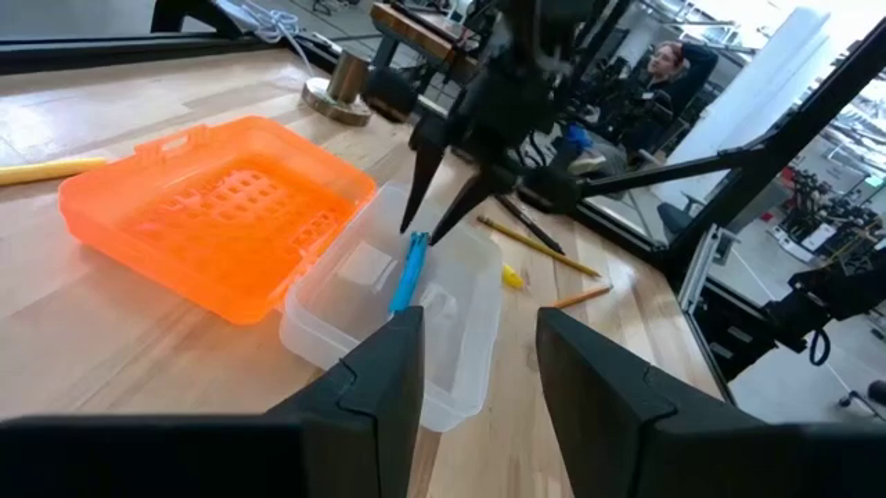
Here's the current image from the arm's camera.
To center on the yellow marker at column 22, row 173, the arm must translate left.
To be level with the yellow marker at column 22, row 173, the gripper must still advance 7.0 in.
